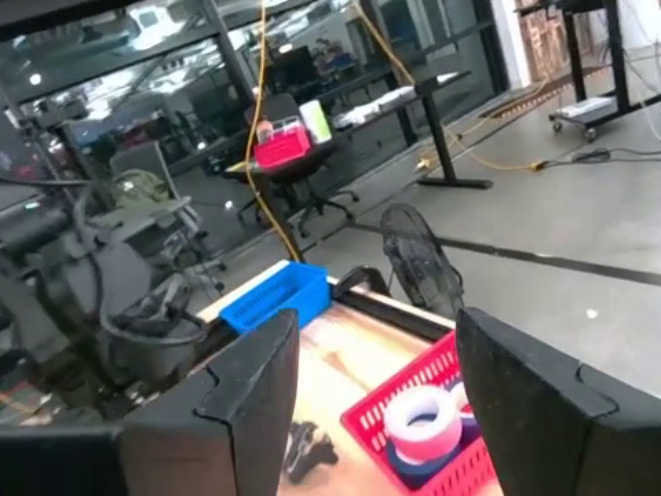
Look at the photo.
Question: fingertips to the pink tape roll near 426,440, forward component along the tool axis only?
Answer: In the pointing direction, the distance still to close between the jaws and the pink tape roll near 426,440 is 0.172 metres.

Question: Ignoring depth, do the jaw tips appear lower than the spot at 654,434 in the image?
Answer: No.

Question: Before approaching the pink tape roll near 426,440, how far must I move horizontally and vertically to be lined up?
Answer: Centering the claw on the pink tape roll near 426,440 means moving it 0.055 metres right and 0.200 metres down.

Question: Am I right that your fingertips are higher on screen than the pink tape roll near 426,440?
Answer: Yes.

